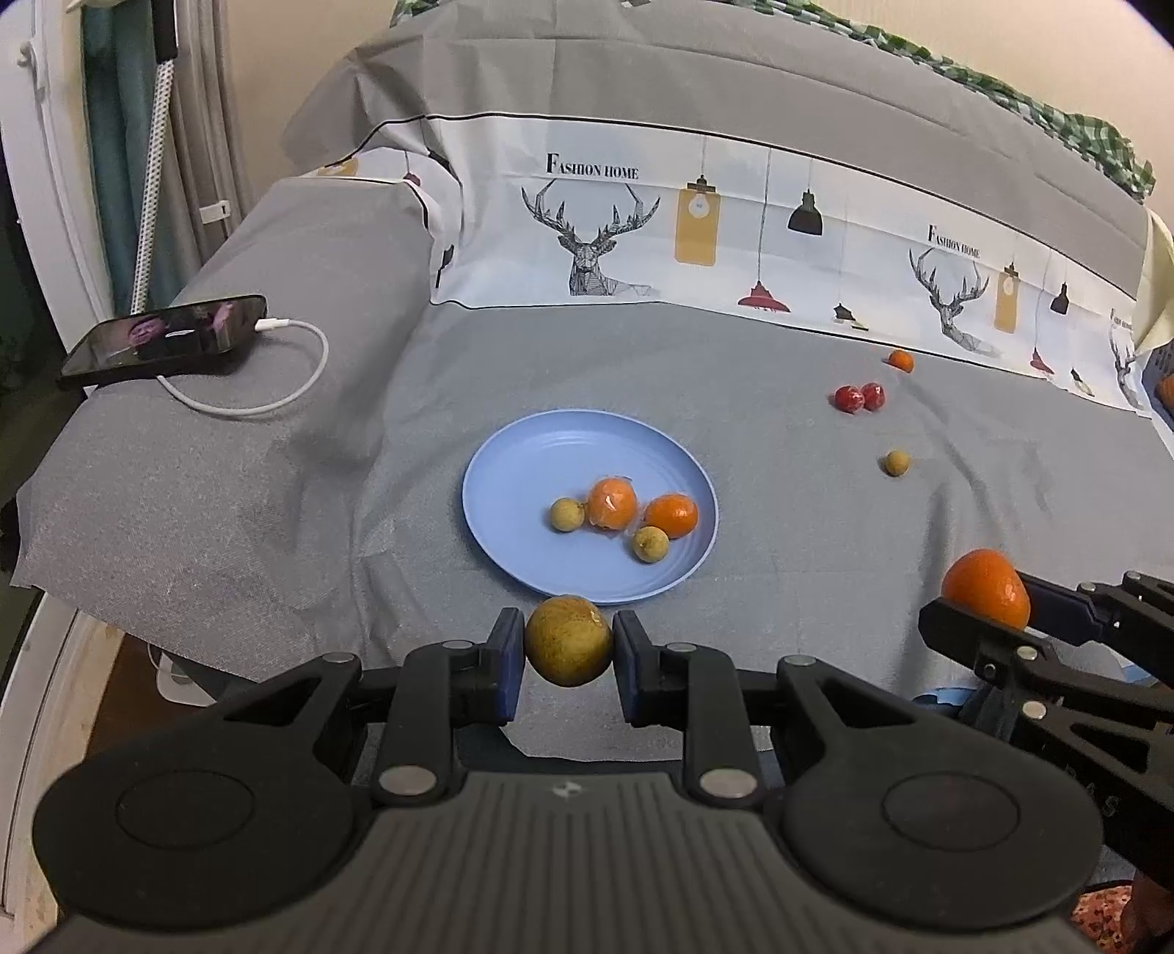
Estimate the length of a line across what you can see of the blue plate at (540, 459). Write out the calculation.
Actual size ≈ 19.8 cm
Edges: (464, 481), (716, 530)
Size in the image = √((716 - 464)² + (530 - 481)²) = 257 px
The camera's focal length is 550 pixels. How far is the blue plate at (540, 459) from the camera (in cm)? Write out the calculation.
Depth = focal length · actual size / size in the image = 550 · 19.8 / 257 = 42.4 cm
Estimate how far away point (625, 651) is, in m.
0.117
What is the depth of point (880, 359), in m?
0.647
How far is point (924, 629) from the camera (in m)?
0.160
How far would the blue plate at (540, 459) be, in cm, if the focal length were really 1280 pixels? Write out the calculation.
Depth = focal length · actual size / size in the image = 1280 · 19.8 / 257 = 98.6 cm
